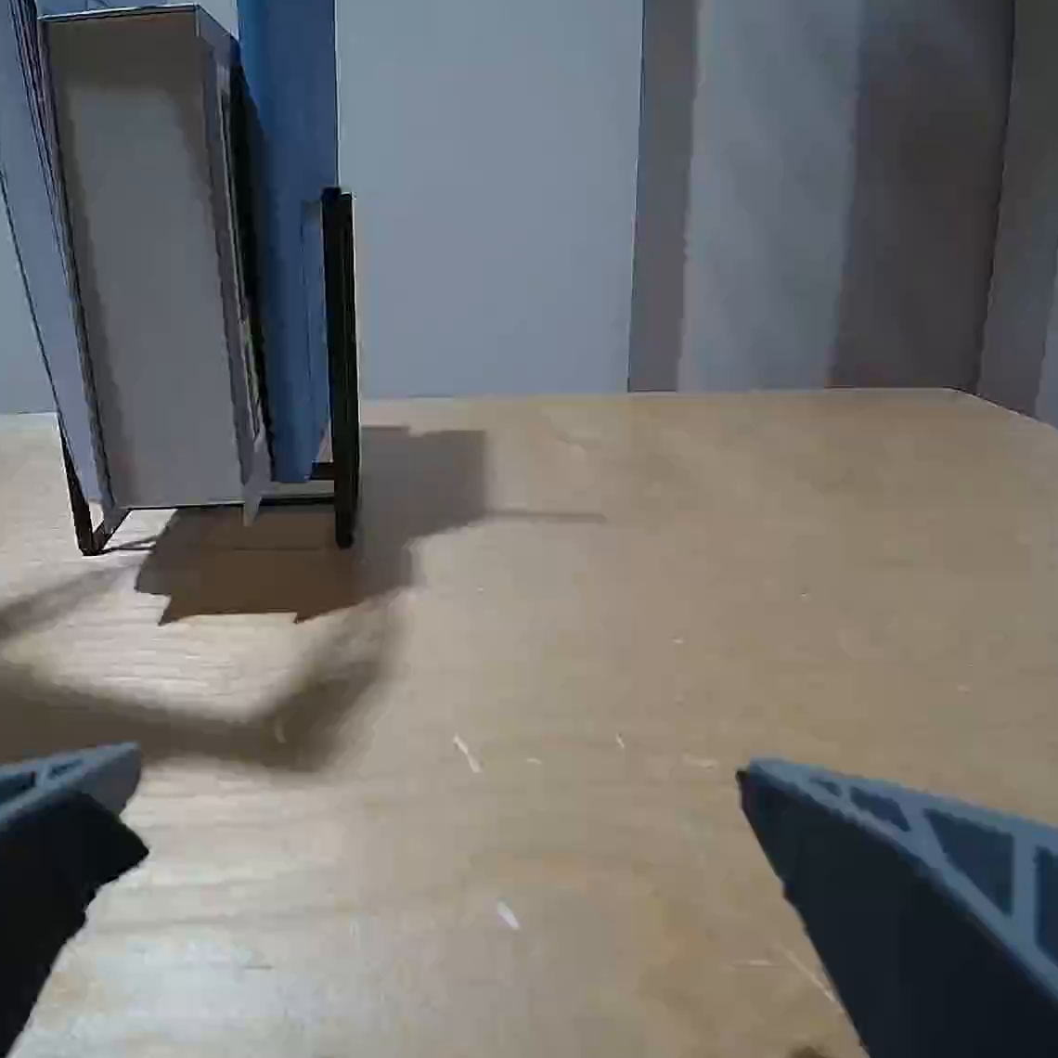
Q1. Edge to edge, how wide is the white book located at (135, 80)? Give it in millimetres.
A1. It's about 50 mm across.

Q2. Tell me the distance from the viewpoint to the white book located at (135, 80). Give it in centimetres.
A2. The depth is 23.9 cm.

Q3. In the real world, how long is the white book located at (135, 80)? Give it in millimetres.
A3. It comes to about 145 mm.

